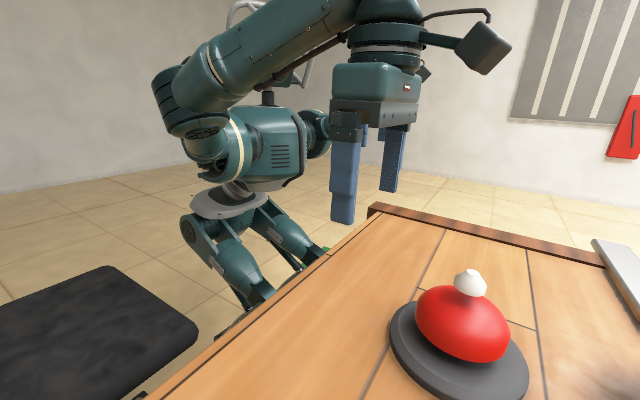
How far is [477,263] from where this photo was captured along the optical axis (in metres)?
0.43

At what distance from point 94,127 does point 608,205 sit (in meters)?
5.97

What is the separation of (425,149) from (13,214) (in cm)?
459.5

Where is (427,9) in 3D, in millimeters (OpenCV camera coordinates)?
(1429, -2533, 3731)

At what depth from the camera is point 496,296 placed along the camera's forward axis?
360mm

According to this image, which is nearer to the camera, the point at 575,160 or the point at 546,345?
the point at 546,345

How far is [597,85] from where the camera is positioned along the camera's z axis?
3.05 m

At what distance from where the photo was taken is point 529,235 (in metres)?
2.39

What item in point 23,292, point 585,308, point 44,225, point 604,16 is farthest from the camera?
point 604,16

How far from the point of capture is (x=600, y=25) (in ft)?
9.59

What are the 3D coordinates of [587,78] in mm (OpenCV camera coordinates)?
(2931, -1331, 3076)

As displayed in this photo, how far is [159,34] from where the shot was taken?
11.536 feet

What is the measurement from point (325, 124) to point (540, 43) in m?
3.68

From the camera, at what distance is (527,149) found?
11.660ft

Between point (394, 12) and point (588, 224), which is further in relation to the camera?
point (588, 224)

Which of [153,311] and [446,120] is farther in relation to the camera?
[446,120]

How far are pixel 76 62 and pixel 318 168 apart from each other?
9.895 ft

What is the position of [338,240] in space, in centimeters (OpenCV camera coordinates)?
(14.1, 30.8, 213.6)

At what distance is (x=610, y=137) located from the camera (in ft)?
10.27

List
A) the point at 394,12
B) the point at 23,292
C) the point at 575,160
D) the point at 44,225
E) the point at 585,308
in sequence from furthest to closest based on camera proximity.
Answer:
1. the point at 575,160
2. the point at 44,225
3. the point at 23,292
4. the point at 585,308
5. the point at 394,12

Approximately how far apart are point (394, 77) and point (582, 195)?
4435 mm

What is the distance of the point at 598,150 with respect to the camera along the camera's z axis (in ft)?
10.53

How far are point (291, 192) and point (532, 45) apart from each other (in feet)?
10.69
